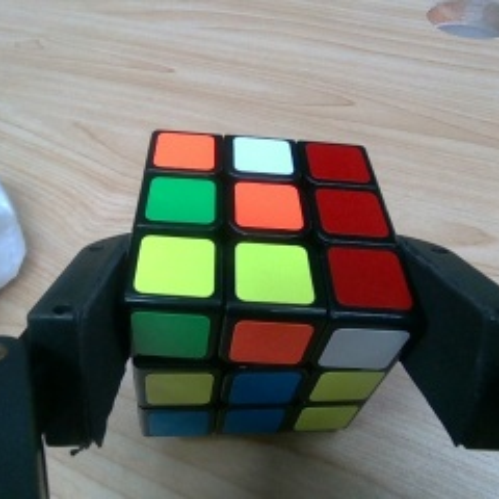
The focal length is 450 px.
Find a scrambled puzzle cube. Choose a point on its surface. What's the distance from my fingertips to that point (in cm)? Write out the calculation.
Where the fingertips would meet: pixel (251, 275), depth ~ 11.2 cm
Scrambled puzzle cube: pixel (269, 302), depth ~ 7.7 cm
Ahead = object depth - fingertip depth = 7.7 - 11.2 = -3.5 cm
Right of the fingertips ~ 0.0 cm
Down from the fingertips ~ 0.3 cm
Distance = sqrt(ahead**2 + right**2 + down**2) = sqrt((-3.5)**2 + 0.0**2 + 0.3**2) = 3.5 cm
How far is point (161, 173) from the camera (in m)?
0.097
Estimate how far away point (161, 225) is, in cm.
8.7
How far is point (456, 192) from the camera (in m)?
0.177
